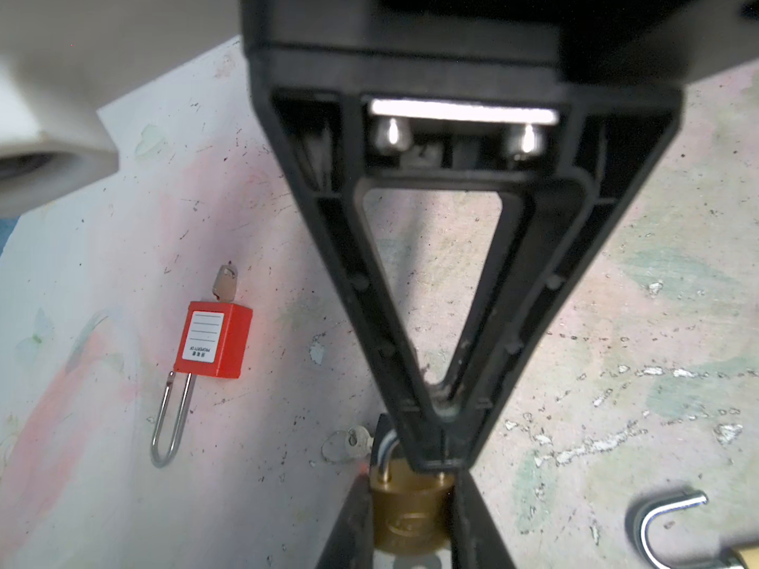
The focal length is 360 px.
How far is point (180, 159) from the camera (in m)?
0.33
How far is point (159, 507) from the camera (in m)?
0.24
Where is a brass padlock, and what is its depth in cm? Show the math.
Location: (411, 497)
Edges: (371, 490), (450, 498)
Apparent span = sqrt((450 - 371)^2 + (498 - 490)^2) = 79 px
Real span ≈ 1.9 cm
Depth = focal length * real span / apparent span = 360 * 1.9 / 79 = 8.7 cm
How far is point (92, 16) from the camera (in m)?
0.06
